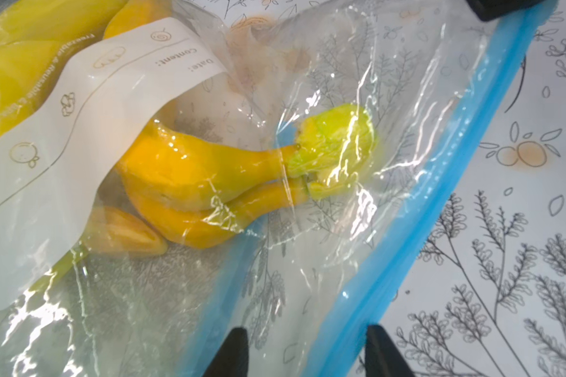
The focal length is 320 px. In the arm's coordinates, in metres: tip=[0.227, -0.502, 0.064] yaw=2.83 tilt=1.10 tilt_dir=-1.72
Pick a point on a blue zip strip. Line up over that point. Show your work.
Blue zip strip: at (362, 302)
Going straight down, the gripper lands at: (334, 355)
Error right in the picture: about 0.013 m
Error up in the picture: about 0.019 m
Picture right, in the arm's axes = (cos(yaw), sin(yaw)) = (cos(2.83), sin(2.83)) = (-0.952, 0.307)
Picture up, in the arm's axes = (-sin(yaw), cos(yaw)) = (-0.307, -0.952)
Move = error right * picture right + error up * picture up = 0.013 * (-0.952, 0.307) + 0.019 * (-0.307, -0.952) = (-0.018, -0.014) m
Target = tip + move = (0.227, -0.502) + (-0.018, -0.014) = (0.209, -0.516) m
Distance to move = sqrt((-0.018)^2 + (-0.014)^2) = 0.023 m
Lined up already (within 0.02 m)? 0.023 >= 0.02, so no
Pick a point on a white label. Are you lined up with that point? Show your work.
White label: at (4, 223)
Going straight down, the gripper lands at: (334, 355)
Error right in the picture: about -0.108 m
Error up in the picture: about 0.038 m
Picture right, in the arm's axes = (cos(yaw), sin(yaw)) = (cos(2.83), sin(2.83)) = (-0.952, 0.307)
Picture up, in the arm's axes = (-sin(yaw), cos(yaw)) = (-0.307, -0.952)
Move = error right * picture right + error up * picture up = -0.108 * (-0.952, 0.307) + 0.038 * (-0.307, -0.952) = (0.091, -0.069) m
Target = tip + move = (0.227, -0.502) + (0.091, -0.069) = (0.318, -0.571) m
Distance to move = sqrt(0.091^2 + (-0.069)^2) = 0.114 m
Lined up (within 0.02 m)? 0.114 >= 0.02, so no
